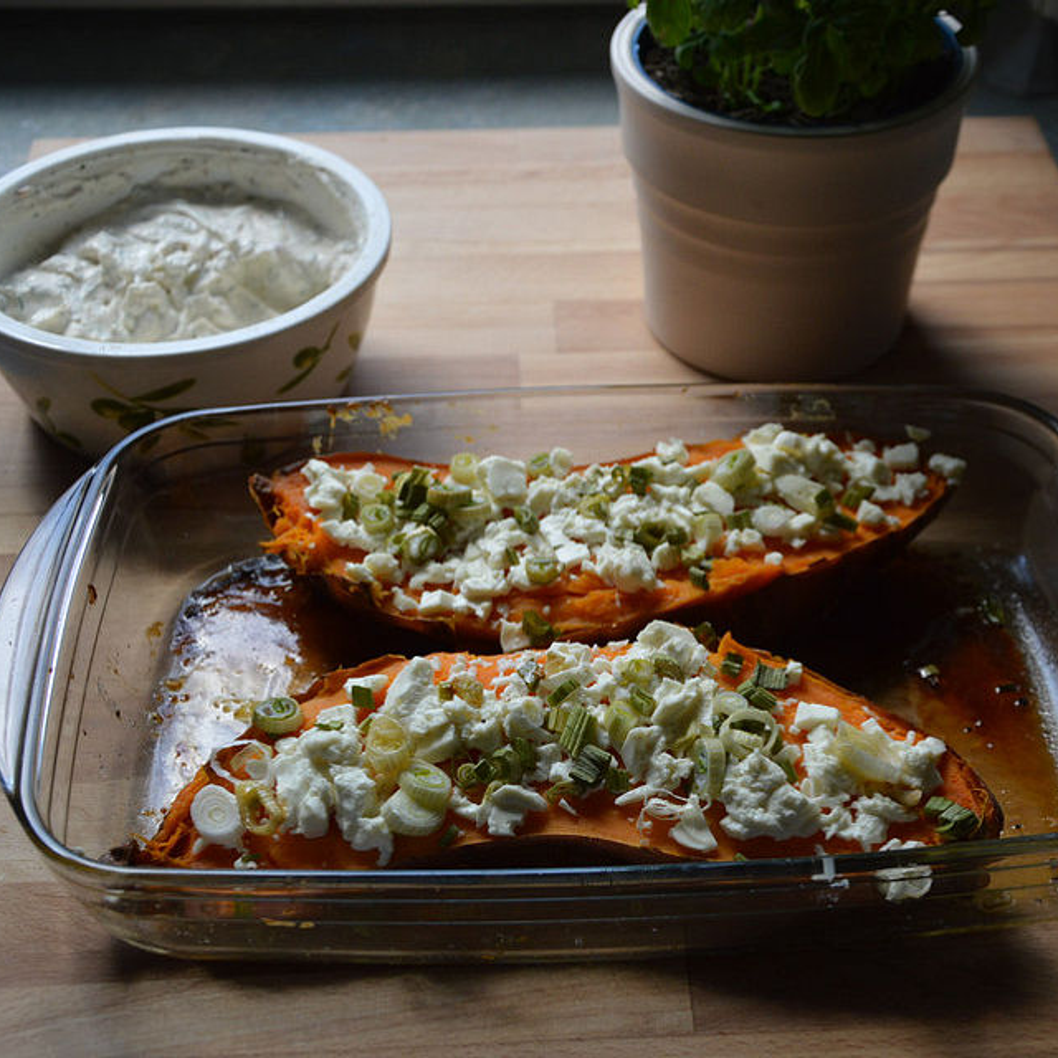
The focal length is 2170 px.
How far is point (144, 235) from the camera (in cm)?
76.3
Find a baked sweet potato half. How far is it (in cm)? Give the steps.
Location: (567, 767)
Opposite edges: (190, 781), (951, 754)
Span in pixels = sqrt((951 - 190)^2 + (781 - 754)^2) = 761 px
True span ≈ 21.2 cm
Distance = focal length * true span / span in pixels = 2170 * 21.2 / 761 = 60.5 cm
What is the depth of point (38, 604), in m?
0.636
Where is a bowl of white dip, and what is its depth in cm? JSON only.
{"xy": [167, 276], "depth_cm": 74.2}
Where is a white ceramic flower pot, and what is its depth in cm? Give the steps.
Location: (779, 227)
Opposite edges: (637, 194), (915, 253)
Span in pixels = sqrt((915 - 637)^2 + (253 - 194)^2) = 284 px
True span ≈ 9.8 cm
Distance = focal length * true span / span in pixels = 2170 * 9.8 / 284 = 74.9 cm
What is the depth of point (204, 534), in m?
0.701
